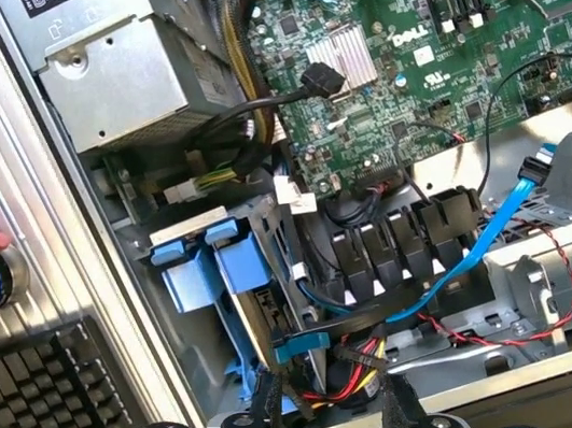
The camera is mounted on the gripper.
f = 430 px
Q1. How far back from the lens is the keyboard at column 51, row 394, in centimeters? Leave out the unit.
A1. 39.6

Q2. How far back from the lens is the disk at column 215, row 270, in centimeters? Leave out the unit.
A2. 24.3

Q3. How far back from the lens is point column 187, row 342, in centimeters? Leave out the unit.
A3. 25.6

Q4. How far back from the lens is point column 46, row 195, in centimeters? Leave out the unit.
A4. 40.2

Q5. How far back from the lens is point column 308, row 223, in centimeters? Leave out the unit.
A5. 36.3

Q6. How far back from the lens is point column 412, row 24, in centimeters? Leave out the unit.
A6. 32.4

